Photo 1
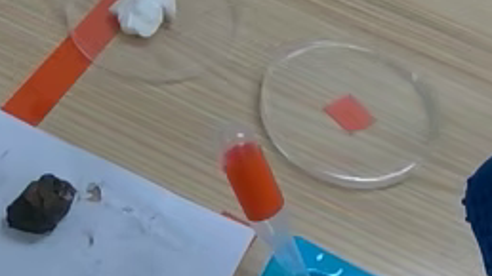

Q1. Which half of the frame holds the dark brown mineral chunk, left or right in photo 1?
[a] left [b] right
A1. a

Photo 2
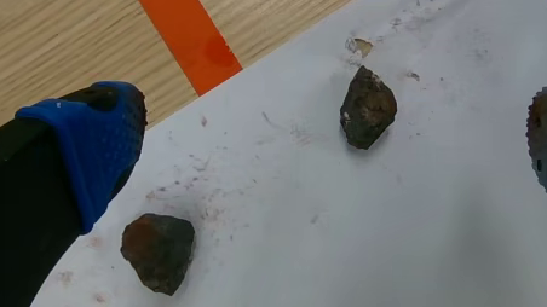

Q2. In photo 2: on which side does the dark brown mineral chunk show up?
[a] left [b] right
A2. b

